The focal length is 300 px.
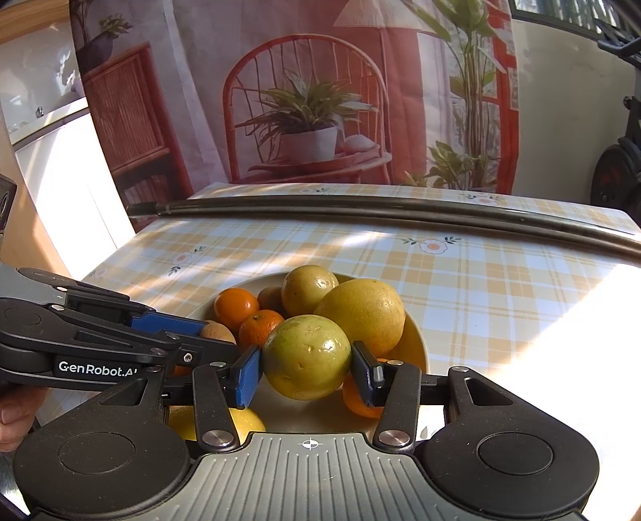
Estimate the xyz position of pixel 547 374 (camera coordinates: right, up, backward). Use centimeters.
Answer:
(17.6, -6.9, -15.8)

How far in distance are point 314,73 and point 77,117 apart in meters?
1.027

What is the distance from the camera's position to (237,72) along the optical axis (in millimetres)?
551

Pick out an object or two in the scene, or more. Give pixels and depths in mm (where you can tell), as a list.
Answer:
- yellow-green citrus [307, 353]: 122 mm
- kiwi [216, 332]

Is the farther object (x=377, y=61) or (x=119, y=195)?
(x=119, y=195)

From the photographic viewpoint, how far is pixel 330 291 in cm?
20.6

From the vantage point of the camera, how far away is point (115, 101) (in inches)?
20.17

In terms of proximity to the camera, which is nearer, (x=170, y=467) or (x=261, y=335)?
(x=170, y=467)

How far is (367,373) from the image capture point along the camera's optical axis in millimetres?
102

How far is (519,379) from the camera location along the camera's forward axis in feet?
0.539

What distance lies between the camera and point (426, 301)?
0.808 ft

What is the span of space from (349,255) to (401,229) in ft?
0.259

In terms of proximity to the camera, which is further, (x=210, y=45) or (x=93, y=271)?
(x=210, y=45)

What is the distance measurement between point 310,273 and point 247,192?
0.380m

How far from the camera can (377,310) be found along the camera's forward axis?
179 mm

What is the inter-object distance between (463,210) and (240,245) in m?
0.284

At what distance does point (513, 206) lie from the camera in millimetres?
354

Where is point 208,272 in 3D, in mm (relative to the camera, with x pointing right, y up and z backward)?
(-118, 9, -346)
